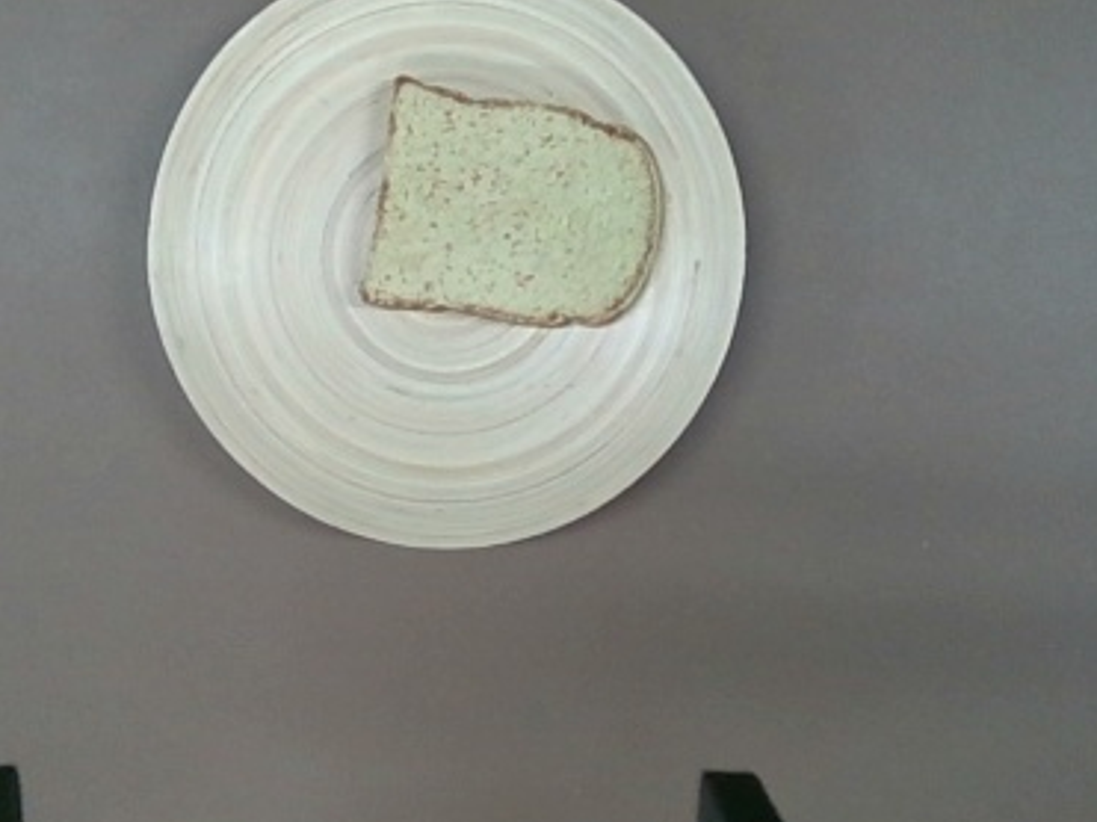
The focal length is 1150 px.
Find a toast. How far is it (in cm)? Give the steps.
Position in the image: (513, 211)
Opposite edges: (379, 191), (659, 237)
Size in pixels = sqrt((659 - 379)^2 + (237 - 191)^2) = 284 px
True size ≈ 14.4 cm
Depth = focal length * true size / size in pixels = 1150 * 14.4 / 284 = 58.3 cm
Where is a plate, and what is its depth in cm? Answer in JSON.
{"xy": [273, 306], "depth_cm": 60.6}
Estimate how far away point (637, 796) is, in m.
0.643
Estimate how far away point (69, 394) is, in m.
0.633
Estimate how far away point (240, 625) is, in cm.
64.2
